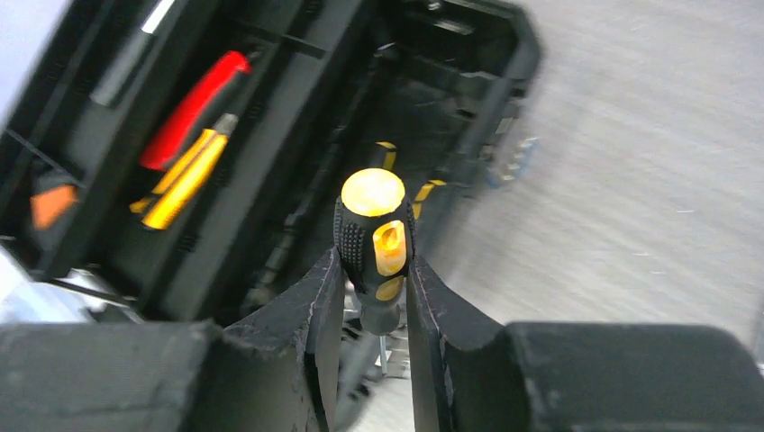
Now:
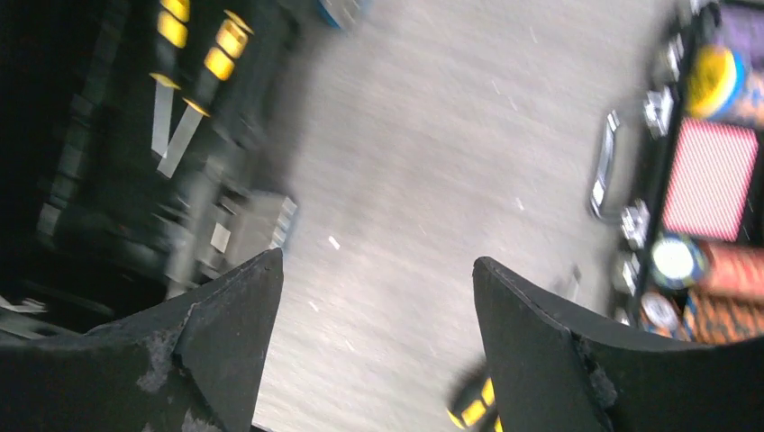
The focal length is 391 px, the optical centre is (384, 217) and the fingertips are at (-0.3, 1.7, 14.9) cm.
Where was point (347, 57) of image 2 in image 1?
[498, 206]
